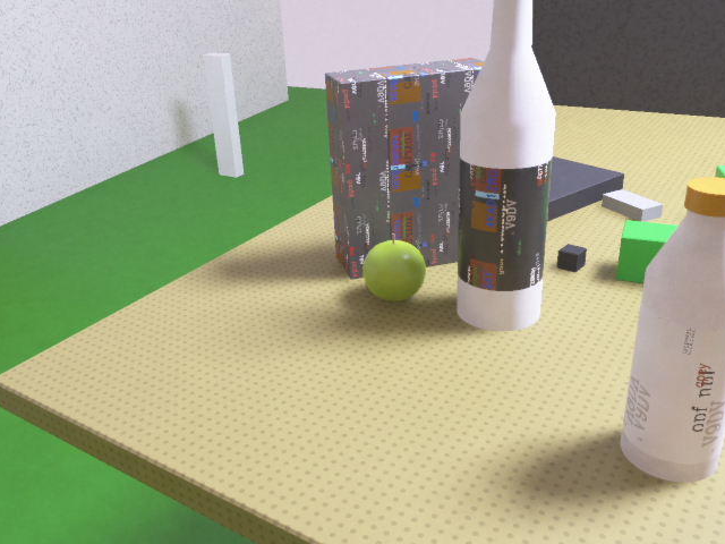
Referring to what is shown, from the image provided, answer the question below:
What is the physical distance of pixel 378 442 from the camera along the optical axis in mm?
498

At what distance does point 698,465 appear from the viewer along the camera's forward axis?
1.472 feet

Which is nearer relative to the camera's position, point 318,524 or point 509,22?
point 318,524

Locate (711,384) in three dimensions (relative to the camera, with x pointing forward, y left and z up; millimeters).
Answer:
(422, -206, -66)

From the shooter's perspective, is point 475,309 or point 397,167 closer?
point 475,309

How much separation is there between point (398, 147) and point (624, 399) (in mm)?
312

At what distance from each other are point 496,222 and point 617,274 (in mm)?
191

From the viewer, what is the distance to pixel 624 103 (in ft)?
4.368

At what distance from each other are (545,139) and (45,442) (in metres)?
1.790

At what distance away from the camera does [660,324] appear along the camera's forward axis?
0.421 metres

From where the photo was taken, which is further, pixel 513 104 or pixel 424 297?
pixel 424 297

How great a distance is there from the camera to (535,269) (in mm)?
613

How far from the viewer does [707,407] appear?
42.9 cm

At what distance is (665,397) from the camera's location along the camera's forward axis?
434 millimetres

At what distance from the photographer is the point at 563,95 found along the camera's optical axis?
1386 millimetres

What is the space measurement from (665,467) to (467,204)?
255 millimetres

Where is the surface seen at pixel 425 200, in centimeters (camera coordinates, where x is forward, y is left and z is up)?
(72.1, -6.4, 7.4)
